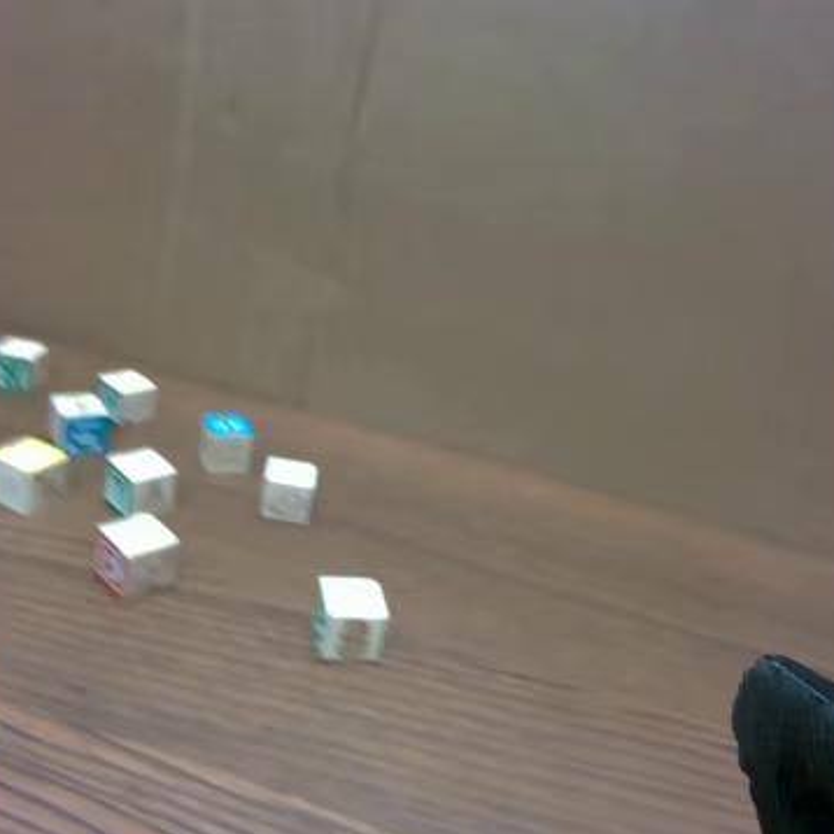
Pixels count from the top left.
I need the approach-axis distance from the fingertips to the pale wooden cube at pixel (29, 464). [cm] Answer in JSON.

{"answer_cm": 30.6}

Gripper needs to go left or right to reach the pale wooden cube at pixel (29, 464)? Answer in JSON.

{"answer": "left"}

